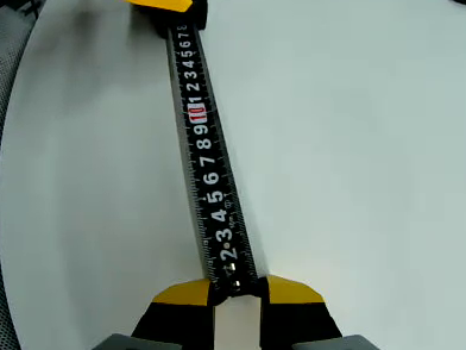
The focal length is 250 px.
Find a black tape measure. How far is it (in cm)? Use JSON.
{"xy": [215, 206], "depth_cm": 11.9}
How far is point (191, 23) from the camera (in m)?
0.172
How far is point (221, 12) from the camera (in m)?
0.192
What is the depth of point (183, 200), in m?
0.142
